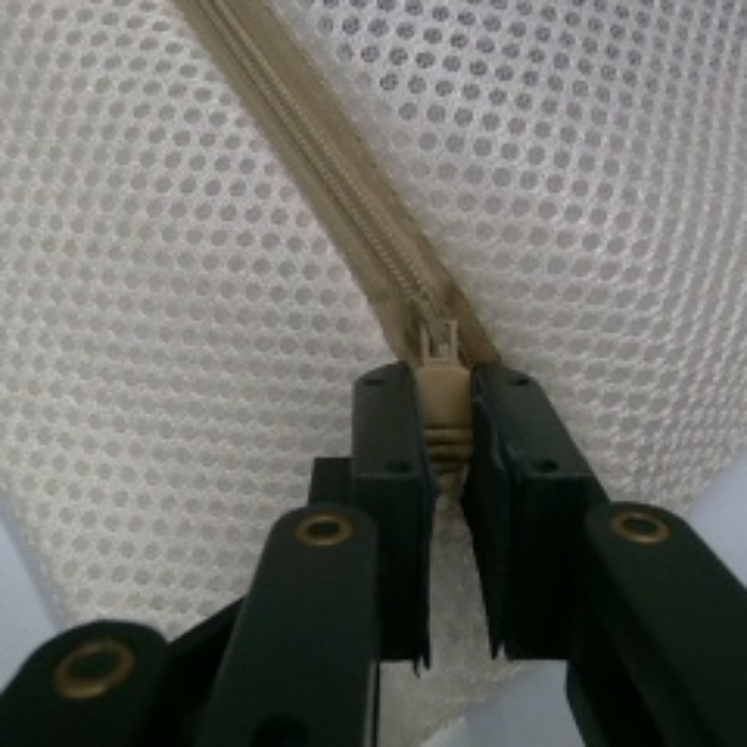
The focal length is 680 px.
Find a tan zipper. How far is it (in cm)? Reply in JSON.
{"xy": [434, 331], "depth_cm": 10.5}
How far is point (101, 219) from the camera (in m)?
0.111
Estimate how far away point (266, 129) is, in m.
0.113
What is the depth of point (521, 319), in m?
0.106
